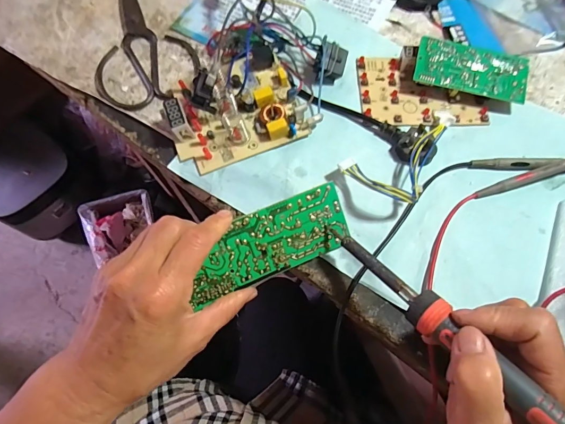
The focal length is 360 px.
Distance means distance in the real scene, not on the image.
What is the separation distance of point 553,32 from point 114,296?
48.3 centimetres

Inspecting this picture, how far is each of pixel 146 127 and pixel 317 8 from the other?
227mm

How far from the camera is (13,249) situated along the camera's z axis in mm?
1208

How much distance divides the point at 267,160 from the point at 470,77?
21.4cm

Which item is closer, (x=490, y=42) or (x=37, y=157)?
(x=490, y=42)

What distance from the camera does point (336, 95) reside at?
36.0cm

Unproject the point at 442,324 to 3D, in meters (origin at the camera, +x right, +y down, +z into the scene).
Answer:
(0.097, 0.068, 0.207)

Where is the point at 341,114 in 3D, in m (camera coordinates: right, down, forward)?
(0.059, -0.097, 0.349)

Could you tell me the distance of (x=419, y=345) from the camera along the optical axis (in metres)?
0.269

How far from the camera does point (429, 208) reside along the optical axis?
0.310 meters

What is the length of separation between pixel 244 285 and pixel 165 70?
0.250 meters

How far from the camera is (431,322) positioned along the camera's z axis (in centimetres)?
21.0

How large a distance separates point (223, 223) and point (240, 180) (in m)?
0.077

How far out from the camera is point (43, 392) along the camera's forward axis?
0.234 m

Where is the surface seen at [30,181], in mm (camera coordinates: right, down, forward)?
(-691, -83, 1042)

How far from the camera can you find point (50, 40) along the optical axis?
0.415 metres

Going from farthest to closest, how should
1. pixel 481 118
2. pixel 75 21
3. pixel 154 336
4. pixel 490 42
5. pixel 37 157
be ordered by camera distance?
pixel 37 157 > pixel 75 21 > pixel 490 42 > pixel 481 118 > pixel 154 336

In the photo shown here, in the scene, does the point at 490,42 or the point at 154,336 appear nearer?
the point at 154,336

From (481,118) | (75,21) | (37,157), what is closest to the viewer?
(481,118)

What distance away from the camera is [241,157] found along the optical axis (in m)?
0.337

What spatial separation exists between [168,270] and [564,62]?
0.430 m

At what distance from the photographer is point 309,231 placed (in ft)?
0.946

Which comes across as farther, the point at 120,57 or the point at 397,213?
the point at 120,57
